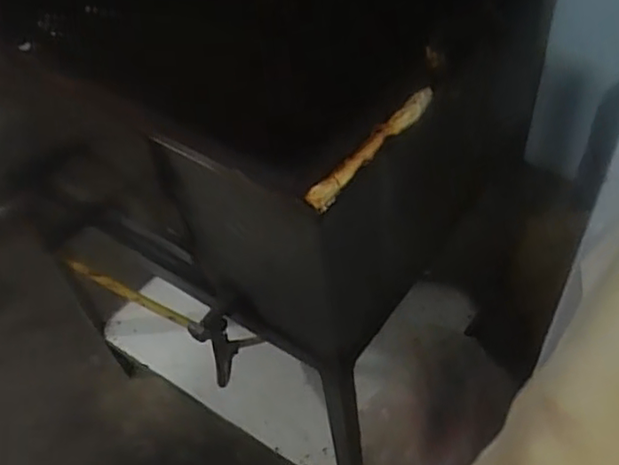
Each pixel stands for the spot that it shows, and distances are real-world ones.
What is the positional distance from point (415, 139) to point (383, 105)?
69 millimetres

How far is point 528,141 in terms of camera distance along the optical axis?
1783 millimetres

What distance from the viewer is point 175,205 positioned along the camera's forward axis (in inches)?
27.35

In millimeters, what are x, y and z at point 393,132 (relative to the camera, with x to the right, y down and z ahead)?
(77, -91, 566)

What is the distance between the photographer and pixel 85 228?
89.2cm

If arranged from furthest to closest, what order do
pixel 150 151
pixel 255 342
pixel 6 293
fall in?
1. pixel 6 293
2. pixel 255 342
3. pixel 150 151

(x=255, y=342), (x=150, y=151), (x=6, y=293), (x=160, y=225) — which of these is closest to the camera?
(x=150, y=151)

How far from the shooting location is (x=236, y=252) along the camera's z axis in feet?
2.287

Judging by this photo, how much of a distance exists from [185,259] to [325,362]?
209mm

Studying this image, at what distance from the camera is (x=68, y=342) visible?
158.6cm

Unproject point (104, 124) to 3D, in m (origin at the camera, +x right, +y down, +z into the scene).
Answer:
(-0.210, -0.111, 0.668)

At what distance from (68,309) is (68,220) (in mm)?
737

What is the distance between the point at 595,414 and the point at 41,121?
27.73 inches

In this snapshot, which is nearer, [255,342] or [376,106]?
[376,106]

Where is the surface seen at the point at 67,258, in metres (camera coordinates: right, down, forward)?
(-0.356, 0.038, 0.965)

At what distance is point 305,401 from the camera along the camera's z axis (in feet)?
4.023

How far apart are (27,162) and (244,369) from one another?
21.84 inches

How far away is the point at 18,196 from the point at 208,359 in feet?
1.626

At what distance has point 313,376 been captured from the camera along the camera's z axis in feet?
3.949

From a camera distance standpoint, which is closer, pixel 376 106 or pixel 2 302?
pixel 376 106

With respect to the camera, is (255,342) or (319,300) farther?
(255,342)

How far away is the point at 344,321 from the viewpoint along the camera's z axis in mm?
683

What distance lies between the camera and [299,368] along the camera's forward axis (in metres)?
1.203
